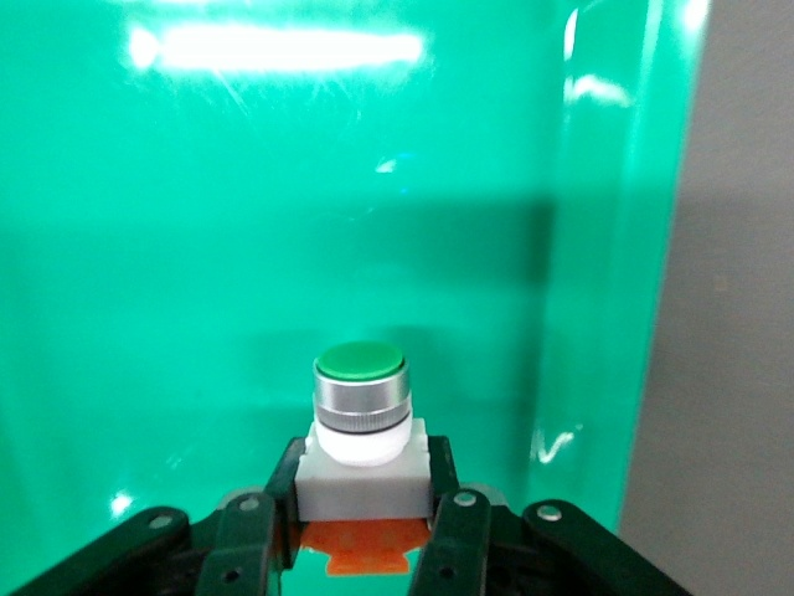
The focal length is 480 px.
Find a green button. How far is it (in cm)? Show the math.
Location: (356, 360)
Opposite edges: (318, 361), (402, 361)
Span in the image = 402 − 318 = 84 px
Real span ≈ 2.5 cm
Distance from the camera = focal length × real span / span in the image = 480 × 2.5 / 84 = 14.3 cm
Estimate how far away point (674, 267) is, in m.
0.170
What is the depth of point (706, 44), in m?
0.147
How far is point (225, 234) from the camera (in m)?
0.171
